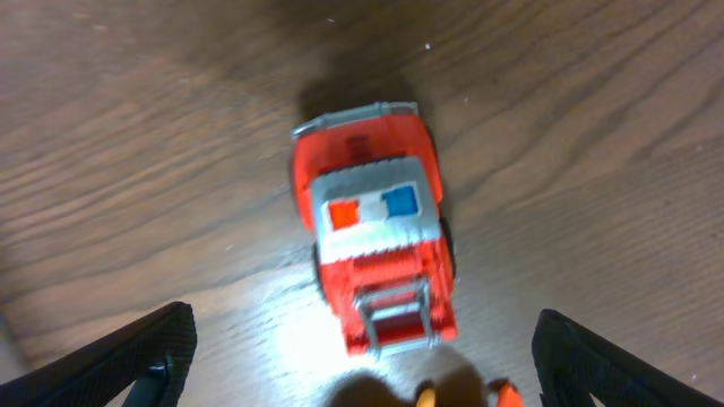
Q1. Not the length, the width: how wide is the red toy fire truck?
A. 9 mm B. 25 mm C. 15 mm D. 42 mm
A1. D. 42 mm

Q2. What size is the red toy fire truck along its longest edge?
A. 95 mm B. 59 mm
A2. A. 95 mm

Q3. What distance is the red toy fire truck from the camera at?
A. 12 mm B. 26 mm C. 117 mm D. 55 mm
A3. C. 117 mm

